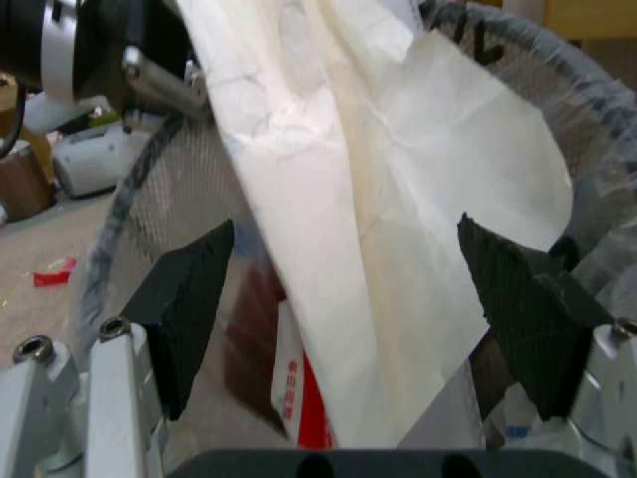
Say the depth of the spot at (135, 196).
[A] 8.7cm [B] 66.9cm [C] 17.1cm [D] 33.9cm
C
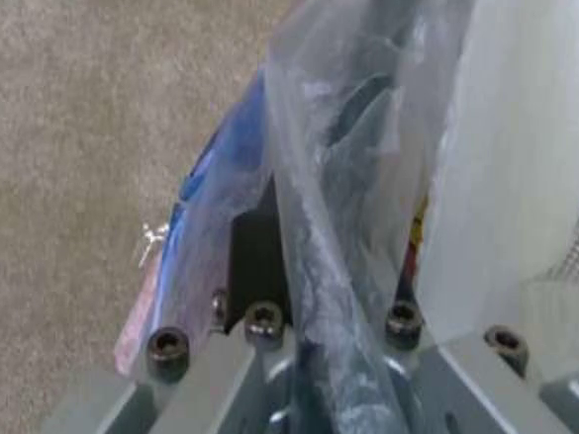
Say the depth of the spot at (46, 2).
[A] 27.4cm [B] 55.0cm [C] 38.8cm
B
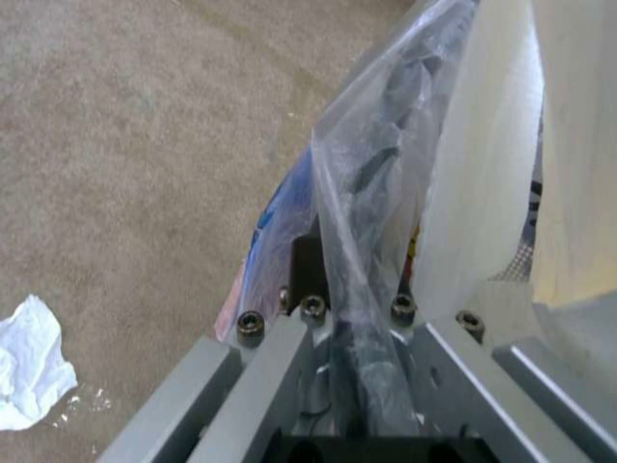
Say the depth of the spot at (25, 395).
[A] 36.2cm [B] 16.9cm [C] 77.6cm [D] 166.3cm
A
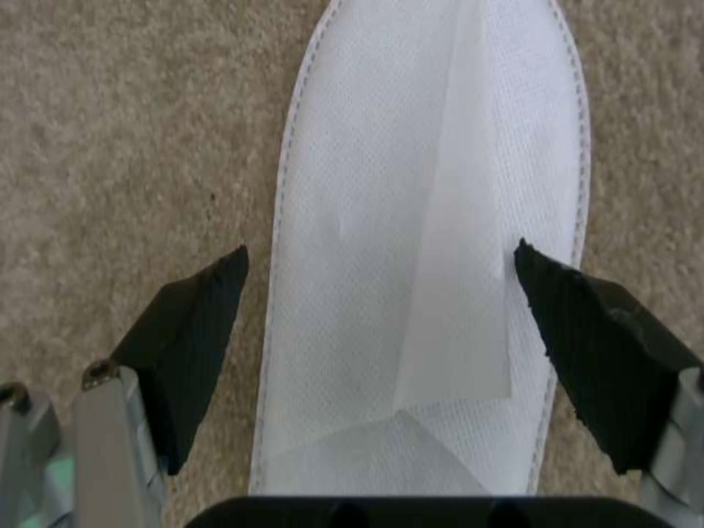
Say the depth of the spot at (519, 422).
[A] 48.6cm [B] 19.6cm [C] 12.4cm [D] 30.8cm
C
